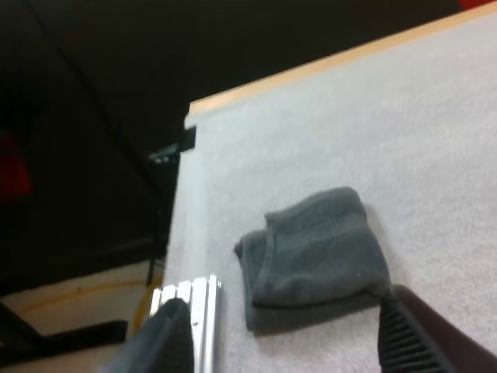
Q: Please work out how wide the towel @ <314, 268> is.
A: 15.1 centimeters
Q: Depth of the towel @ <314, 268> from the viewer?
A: 50.0 centimeters
